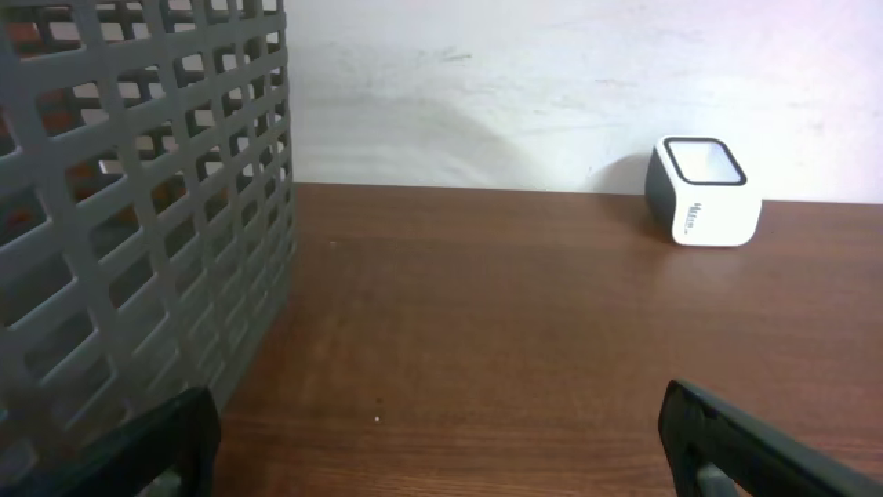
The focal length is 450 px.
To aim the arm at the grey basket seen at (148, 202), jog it 12.1 cm left and 0.9 cm up.
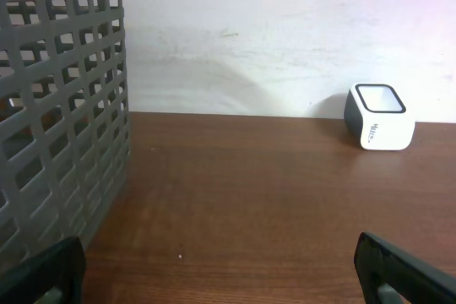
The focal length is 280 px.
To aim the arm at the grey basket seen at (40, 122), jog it 12.3 cm left and 1.0 cm up.
